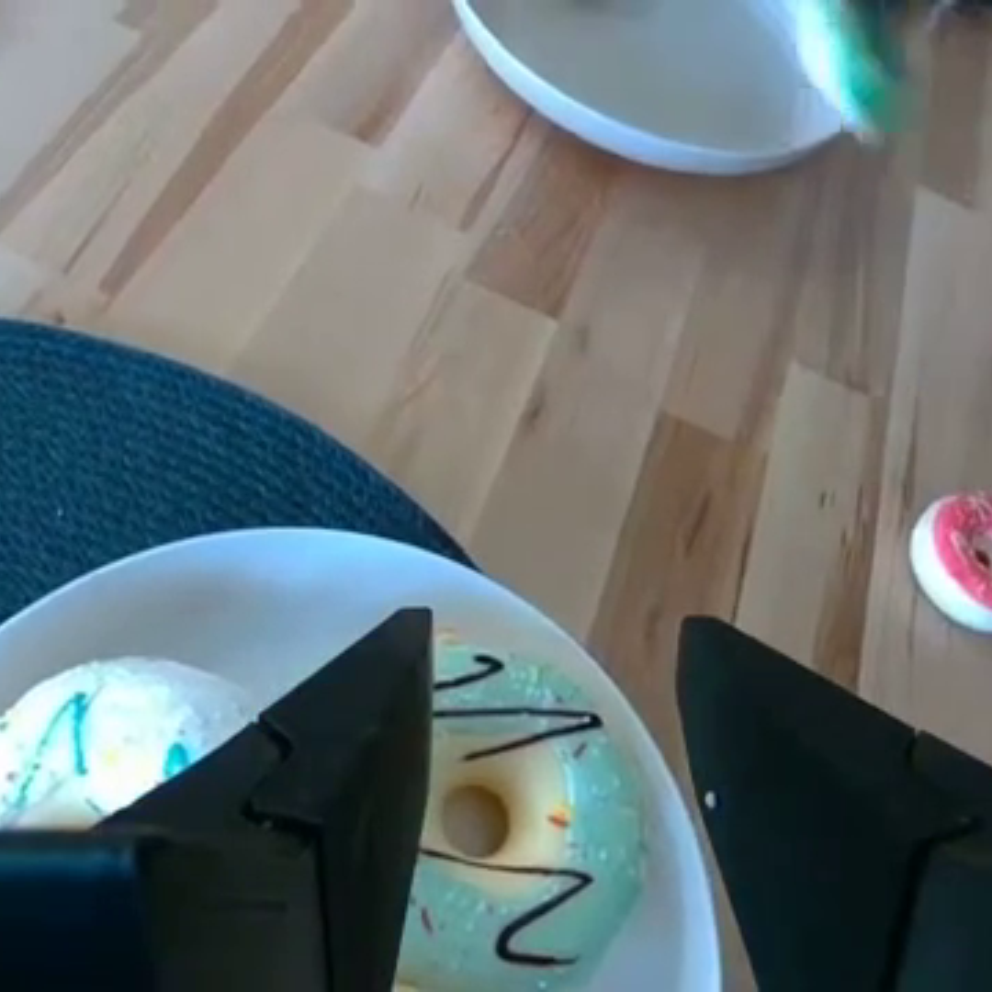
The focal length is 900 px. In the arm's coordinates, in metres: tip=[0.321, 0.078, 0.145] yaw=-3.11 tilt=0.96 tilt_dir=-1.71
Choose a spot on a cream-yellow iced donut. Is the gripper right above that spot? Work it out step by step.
Cream-yellow iced donut: at (511, 817)
Spot straight below the gripper: (408, 888)
Offset right in the image ~ 0.021 m
Offset up in the image ~ 0.013 m
Image right, in the arm's axes = (cos(yaw), sin(yaw)) = (cos(-3.11), sin(-3.11)) = (-1.000, -0.032)
Image up, in the arm's axes = (-sin(yaw), cos(yaw)) = (0.032, -1.000)
Move = offset right * image right + offset up * image up = 0.021 * (-1.000, -0.032) + 0.013 * (0.032, -1.000) = (-0.021, -0.014) m
New position = tip + move = (0.321, 0.078) + (-0.021, -0.014) = (0.300, 0.064) m
Distance to move = sqrt((-0.021)**2 + (-0.014)**2) = 0.025 m
Lined up (within 0.02 m)? 0.025 >= 0.02, so no
